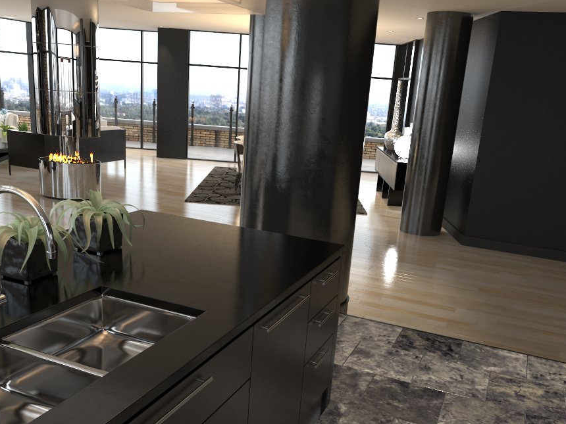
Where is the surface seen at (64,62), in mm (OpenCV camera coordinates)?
(-2852, -1953, 7740)

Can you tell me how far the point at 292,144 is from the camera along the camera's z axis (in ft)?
12.6

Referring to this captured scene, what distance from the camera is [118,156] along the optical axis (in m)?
11.0

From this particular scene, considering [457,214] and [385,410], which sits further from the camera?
[457,214]

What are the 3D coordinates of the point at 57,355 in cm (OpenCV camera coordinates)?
(-72, 46, 184)

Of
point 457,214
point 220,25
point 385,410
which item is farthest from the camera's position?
point 220,25

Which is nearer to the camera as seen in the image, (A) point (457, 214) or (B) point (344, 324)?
(B) point (344, 324)

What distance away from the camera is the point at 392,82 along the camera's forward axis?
12681mm

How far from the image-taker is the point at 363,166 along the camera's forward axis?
1314 centimetres

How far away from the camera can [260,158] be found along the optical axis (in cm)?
390

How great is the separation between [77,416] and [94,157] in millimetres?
9755

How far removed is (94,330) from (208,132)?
11332mm

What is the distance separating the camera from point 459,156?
25.5ft

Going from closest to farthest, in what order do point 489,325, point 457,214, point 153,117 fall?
point 489,325 → point 457,214 → point 153,117

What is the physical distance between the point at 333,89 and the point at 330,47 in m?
0.25

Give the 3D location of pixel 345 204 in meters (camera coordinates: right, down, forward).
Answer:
(0.44, -0.05, 4.12)

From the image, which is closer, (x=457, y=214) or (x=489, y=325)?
(x=489, y=325)

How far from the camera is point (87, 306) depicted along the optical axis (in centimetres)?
195

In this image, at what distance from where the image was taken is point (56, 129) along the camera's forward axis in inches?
312

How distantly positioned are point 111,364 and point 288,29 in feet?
8.31

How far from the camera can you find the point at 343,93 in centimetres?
388

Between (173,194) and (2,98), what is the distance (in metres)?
6.66

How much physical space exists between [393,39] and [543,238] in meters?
5.90
